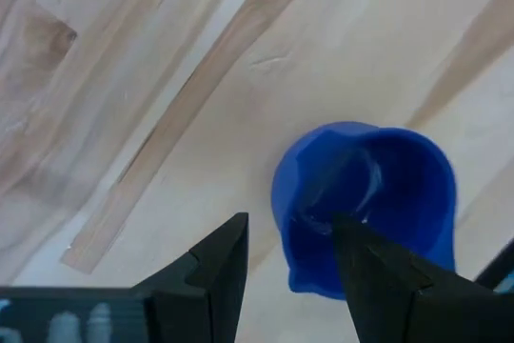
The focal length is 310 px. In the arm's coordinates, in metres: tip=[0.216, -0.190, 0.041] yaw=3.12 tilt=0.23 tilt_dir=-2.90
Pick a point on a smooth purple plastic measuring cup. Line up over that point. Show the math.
Smooth purple plastic measuring cup: pixel (369, 191)
Going straight down, the gripper lands at: (261, 179)
Offset right in the image: about 0.054 m
Offset up in the image: about -0.005 m
Image right, in the arm's axes = (cos(yaw), sin(yaw)) = (cos(3.12), sin(3.12)) = (-1.000, 0.022)
Image up, in the arm's axes = (-sin(yaw), cos(yaw)) = (-0.022, -1.000)
Move = offset right * image right + offset up * image up = 0.054 * (-1.000, 0.022) + (-0.005) * (-0.022, -1.000) = (-0.054, 0.006) m
New position = tip + move = (0.216, -0.190) + (-0.054, 0.006) = (0.162, -0.184) m
Distance to move = sqrt((-0.054)^2 + 0.006^2) = 0.054 m
Lined up before moving (within 0.02 m)? 0.054 >= 0.02, so no
